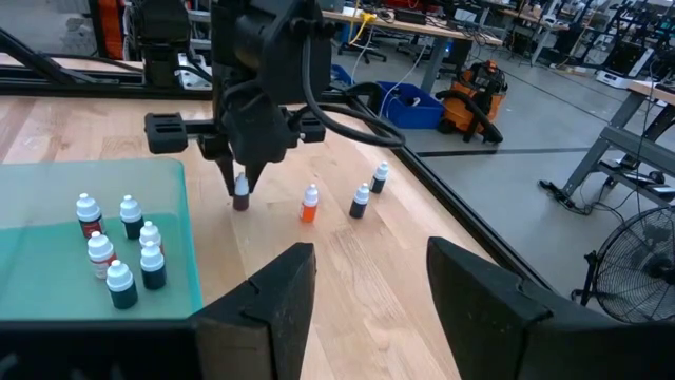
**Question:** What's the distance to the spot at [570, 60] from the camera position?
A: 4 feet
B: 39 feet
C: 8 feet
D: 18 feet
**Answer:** D

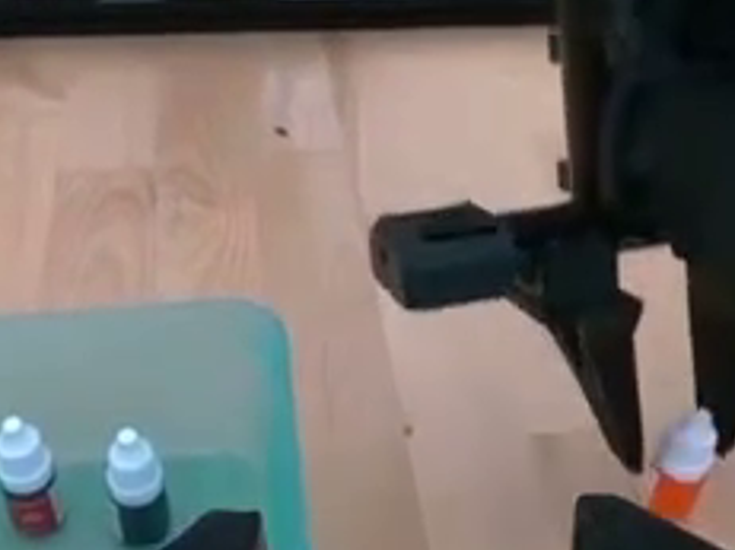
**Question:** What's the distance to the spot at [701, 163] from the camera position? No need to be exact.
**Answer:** 1 foot.

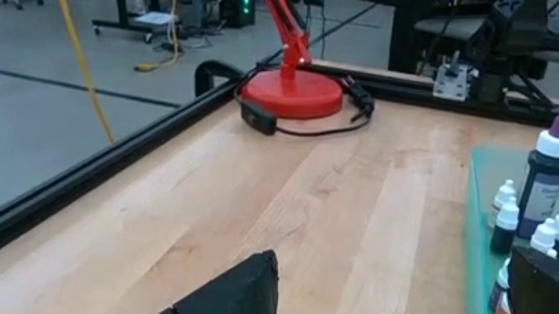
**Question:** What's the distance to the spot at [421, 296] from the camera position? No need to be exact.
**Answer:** 1 foot.

